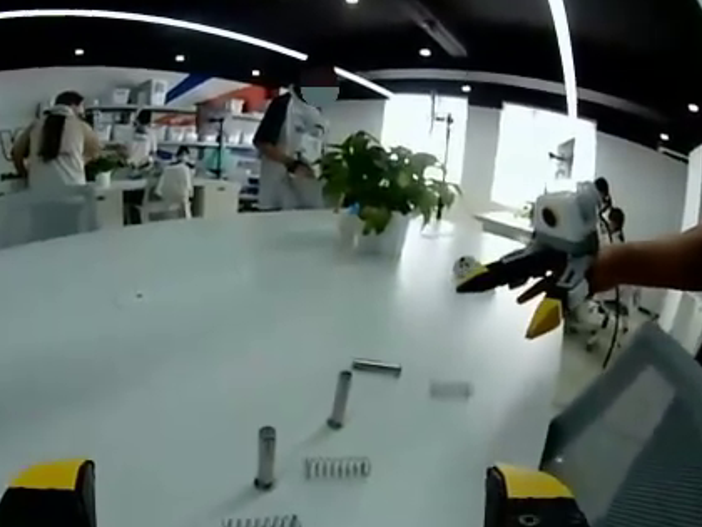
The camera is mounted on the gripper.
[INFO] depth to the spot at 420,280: 0.808 m
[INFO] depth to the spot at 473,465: 0.270 m
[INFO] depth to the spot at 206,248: 0.837 m
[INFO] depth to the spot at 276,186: 1.686 m
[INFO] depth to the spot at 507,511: 0.070 m
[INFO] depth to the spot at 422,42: 4.385 m
